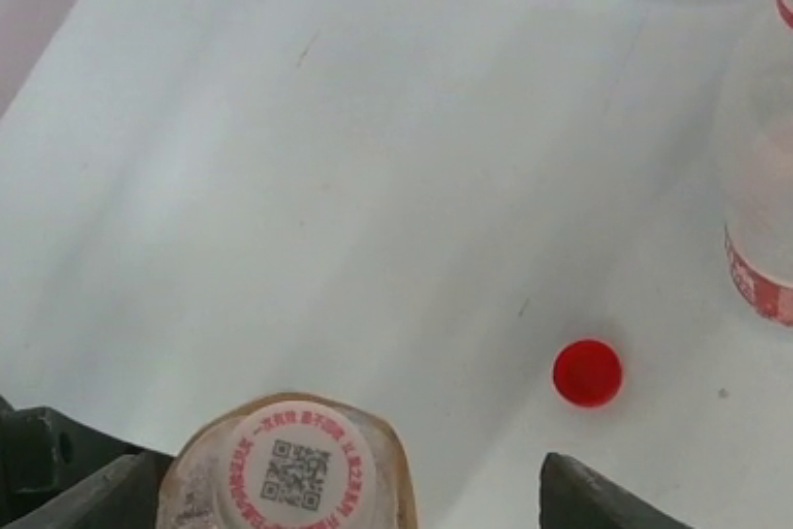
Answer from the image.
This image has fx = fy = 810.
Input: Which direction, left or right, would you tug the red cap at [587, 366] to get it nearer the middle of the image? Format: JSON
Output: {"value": "left"}
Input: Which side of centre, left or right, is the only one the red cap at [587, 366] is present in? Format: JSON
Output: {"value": "right"}
